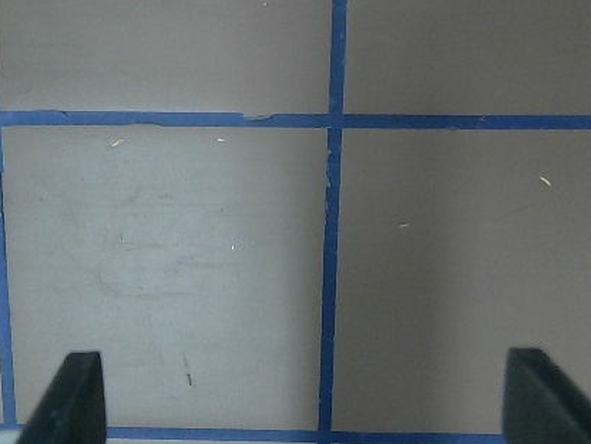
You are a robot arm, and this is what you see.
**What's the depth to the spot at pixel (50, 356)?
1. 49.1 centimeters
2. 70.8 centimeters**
1. 49.1 centimeters

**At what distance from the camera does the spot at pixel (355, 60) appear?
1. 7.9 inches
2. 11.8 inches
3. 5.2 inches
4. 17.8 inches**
4. 17.8 inches

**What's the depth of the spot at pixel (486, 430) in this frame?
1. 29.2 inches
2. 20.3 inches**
2. 20.3 inches

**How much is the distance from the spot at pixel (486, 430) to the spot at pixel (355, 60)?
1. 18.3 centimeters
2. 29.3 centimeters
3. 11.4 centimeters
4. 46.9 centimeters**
2. 29.3 centimeters

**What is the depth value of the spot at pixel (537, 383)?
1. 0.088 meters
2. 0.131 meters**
2. 0.131 meters

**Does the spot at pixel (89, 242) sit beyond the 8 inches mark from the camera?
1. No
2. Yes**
2. Yes

